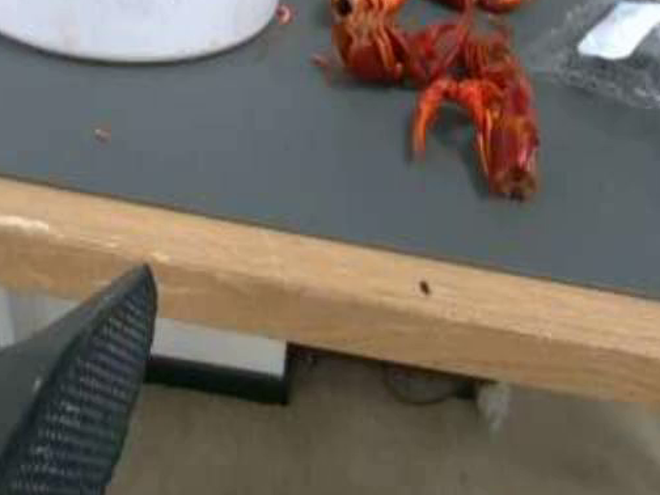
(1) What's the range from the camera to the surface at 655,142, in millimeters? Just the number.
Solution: 364
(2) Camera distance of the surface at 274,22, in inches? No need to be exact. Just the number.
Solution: 16
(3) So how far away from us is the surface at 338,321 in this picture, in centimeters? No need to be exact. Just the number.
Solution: 24
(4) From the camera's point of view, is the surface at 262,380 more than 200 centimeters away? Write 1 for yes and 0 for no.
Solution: 0
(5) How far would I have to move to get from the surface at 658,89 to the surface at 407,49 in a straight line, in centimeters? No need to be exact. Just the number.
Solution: 17
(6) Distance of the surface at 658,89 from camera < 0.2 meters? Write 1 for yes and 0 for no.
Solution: 0
